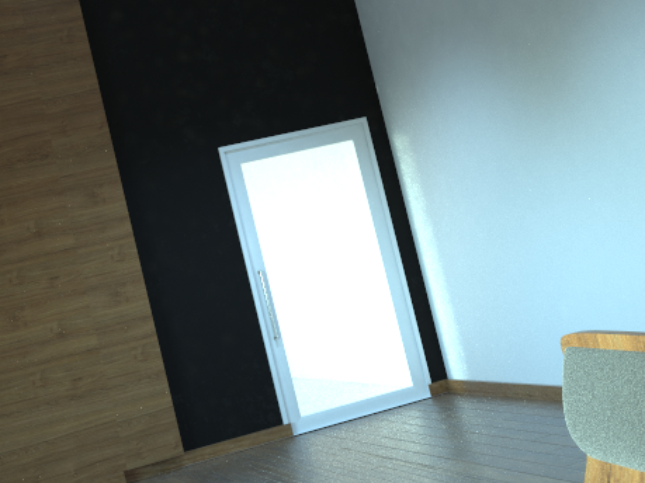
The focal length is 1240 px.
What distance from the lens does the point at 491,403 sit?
28.3 ft

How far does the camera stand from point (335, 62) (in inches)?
372

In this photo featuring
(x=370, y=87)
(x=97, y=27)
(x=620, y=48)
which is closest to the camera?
(x=620, y=48)

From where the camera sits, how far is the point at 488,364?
8.92m

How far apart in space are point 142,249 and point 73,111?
1.09 meters

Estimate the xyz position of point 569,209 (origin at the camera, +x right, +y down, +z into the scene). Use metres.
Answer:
(1.45, -0.19, 7.54)

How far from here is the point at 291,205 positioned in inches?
365

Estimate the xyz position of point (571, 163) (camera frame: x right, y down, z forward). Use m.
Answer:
(1.44, -0.46, 7.41)

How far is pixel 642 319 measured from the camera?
7.13 meters

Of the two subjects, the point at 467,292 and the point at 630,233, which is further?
the point at 467,292

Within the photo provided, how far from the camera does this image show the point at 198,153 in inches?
355

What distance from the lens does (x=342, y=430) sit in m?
8.88

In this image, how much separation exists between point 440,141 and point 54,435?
3.36m

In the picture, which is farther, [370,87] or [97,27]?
[370,87]

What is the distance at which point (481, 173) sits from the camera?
8.39 metres

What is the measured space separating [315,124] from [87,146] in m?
1.76

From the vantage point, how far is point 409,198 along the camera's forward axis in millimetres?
9472

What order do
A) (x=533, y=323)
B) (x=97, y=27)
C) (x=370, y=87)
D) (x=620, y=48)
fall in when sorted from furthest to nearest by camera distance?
1. (x=370, y=87)
2. (x=97, y=27)
3. (x=533, y=323)
4. (x=620, y=48)

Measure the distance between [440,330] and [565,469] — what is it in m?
3.34

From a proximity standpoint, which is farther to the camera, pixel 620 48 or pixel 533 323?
pixel 533 323

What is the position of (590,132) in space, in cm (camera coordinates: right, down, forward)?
(150, -62, 716)

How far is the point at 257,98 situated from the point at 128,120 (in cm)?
100

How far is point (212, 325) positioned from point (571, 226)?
2.73 meters
